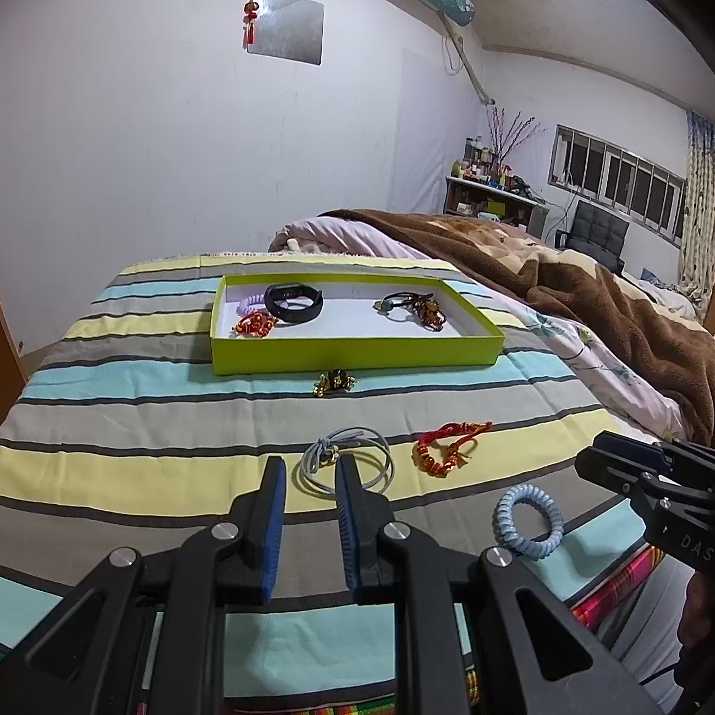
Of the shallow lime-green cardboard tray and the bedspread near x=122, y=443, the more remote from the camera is the shallow lime-green cardboard tray.
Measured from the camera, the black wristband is 361 mm away.
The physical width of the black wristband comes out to 61 mm.
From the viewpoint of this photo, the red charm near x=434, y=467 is 203 mm away.
